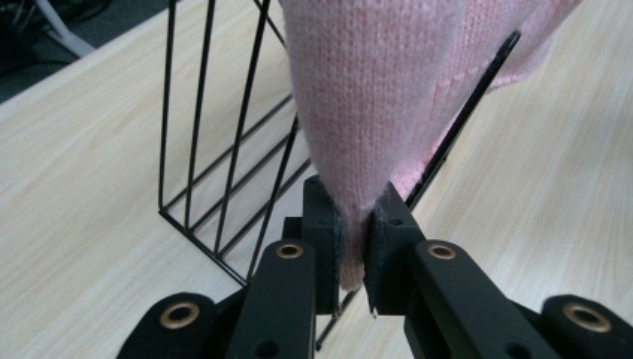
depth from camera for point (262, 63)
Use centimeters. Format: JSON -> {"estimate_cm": 36.0}
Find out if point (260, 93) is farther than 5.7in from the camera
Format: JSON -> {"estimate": true}
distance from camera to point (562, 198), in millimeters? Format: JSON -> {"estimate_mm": 278}
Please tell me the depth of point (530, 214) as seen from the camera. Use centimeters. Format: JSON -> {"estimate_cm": 27.0}
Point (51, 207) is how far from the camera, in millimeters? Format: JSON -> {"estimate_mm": 267}
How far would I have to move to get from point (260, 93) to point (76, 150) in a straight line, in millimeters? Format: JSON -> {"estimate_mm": 179}
